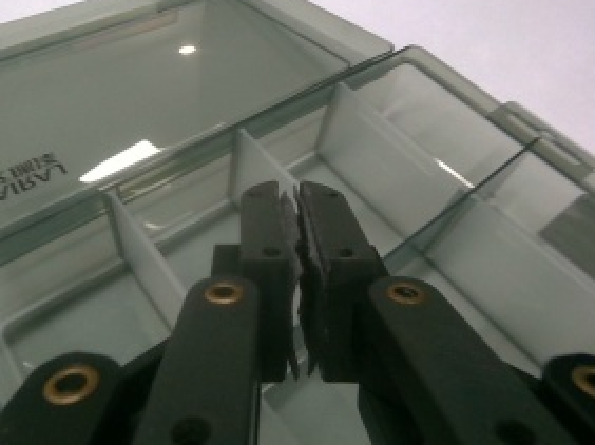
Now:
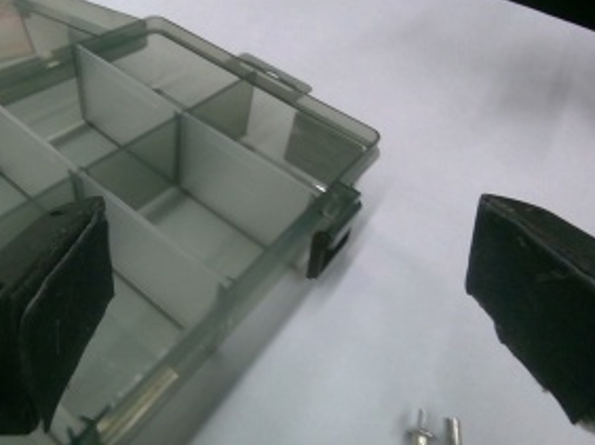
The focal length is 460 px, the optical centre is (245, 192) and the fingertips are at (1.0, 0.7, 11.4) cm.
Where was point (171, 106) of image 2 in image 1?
[452, 180]
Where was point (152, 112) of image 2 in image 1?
[422, 178]
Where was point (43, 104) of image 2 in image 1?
[285, 136]
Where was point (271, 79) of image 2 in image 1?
[551, 145]
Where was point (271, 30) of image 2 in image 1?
[502, 49]
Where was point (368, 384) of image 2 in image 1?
out of view
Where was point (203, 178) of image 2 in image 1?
[454, 252]
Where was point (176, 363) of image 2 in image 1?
out of view
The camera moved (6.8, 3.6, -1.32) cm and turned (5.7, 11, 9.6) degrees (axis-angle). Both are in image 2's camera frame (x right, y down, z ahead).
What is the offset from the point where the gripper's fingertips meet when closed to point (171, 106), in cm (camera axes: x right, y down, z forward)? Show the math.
In image 1: (452, 180)
Lens distortion: small
Without the rotation = (452, 180) rotated by (-5.7, -11, -9.6) degrees = (353, 200)
Disparity in x = 353 − 171 = 182 px
Pixels from centre = 353 − 245 = 108 px
Depth = (focal length × move right − pixels from centre × move ahead) ÷ disparity = (460 × 6.8 − 108 × (-1.32)) ÷ 182 = (3128 − (-142.56)) ÷ 182 = 3270.56 ÷ 182 = 18.0 cm
Right of the camera = (x − centre x) × depth ÷ focal length = (171 − 245) × 18.0 ÷ 460 = -2.9 cm
Down from the camera = (y − centre y) × depth ÷ focal length = (106 − 192) × 18.0 ÷ 460 = -3.4 cm
From the fingertips = (right, down, depth) − fingertips = (-2.9, -3.4, 18.0) − (1.0, 0.7, 11.4) = (-3.9, -4.1, 6.6) cm
If I closed now, would that point be between the fingertips? no
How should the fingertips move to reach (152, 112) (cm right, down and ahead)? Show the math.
In image 1: (422, 178)
Lens distortion: small
Without the rotation = (422, 178) rotated by (-5.7, -11, -9.6) degrees = (326, 203)
Disparity in x = 326 − 152 = 174 px
Pixels from centre = 326 − 245 = 81 px
Depth = (focal length × move right − pixels from centre × move ahead) ÷ disparity = (460 × 6.8 − 81 × (-1.32)) ÷ 174 = (3128 − (-106.92)) ÷ 174 = 3234.92 ÷ 174 = 18.6 cm
Right of the camera = (x − centre x) × depth ÷ focal length = (152 − 245) × 18.6 ÷ 460 = -3.8 cm
Down from the camera = (y − centre y) × depth ÷ focal length = (112 − 192) × 18.6 ÷ 460 = -3.2 cm
From the fingertips = (right, down, depth) − fingertips = (-3.8, -3.2, 18.6) − (1.0, 0.7, 11.4) = (-4.8, -3.9, 7.2) cm
If I closed now, would that point be between the fingertips? no
